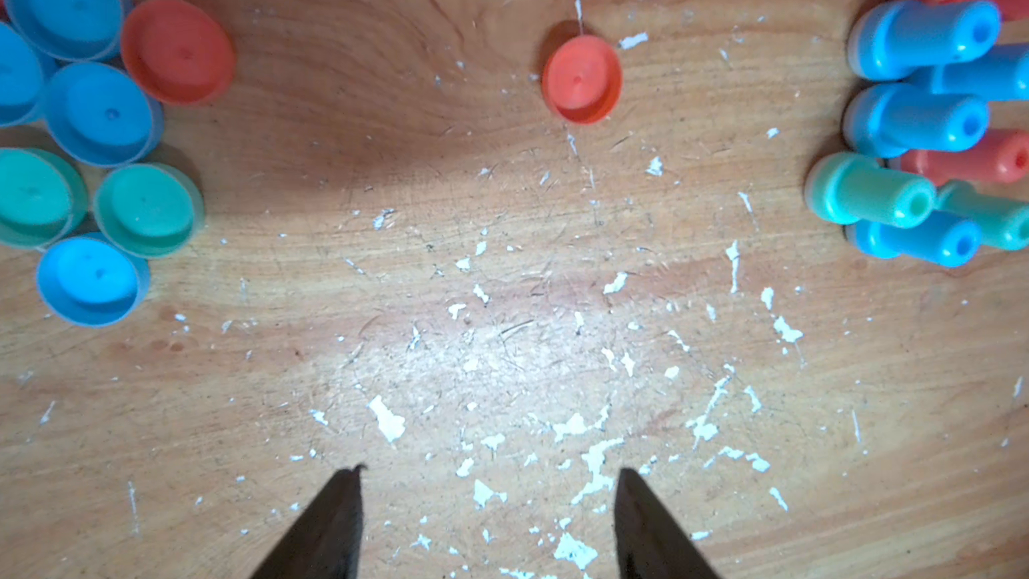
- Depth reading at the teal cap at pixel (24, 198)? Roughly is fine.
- 13 centimeters
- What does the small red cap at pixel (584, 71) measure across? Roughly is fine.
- 3 centimeters
